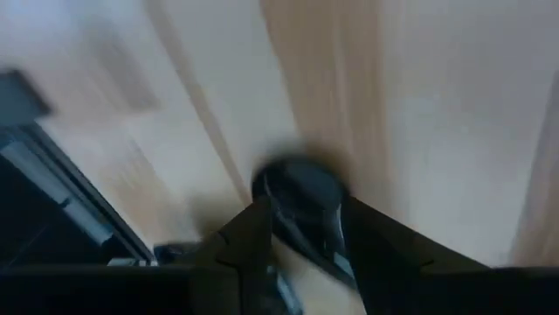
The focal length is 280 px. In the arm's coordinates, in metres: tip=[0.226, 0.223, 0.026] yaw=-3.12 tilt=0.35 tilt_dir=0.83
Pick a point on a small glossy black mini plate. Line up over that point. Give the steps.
Small glossy black mini plate: pixel (300, 208)
Going straight down, the gripper lands at: (314, 176)
Error right in the image ~ -0.003 m
Error up in the image ~ -0.014 m
Image right, in the arm's axes = (cos(yaw), sin(yaw)) = (cos(-3.12), sin(-3.12)) = (-1.000, -0.022)
Image up, in the arm's axes = (-sin(yaw), cos(yaw)) = (0.022, -1.000)
Move = error right * image right + error up * image up = -0.003 * (-1.000, -0.022) + (-0.014) * (0.022, -1.000) = (0.003, 0.014) m
New position = tip + move = (0.226, 0.223) + (0.003, 0.014) = (0.229, 0.237) m
Length of the move = sqrt(0.003**2 + 0.014**2) = 0.014 m
Already lined up (within 0.02 m)? 0.014 < 0.02, so yes
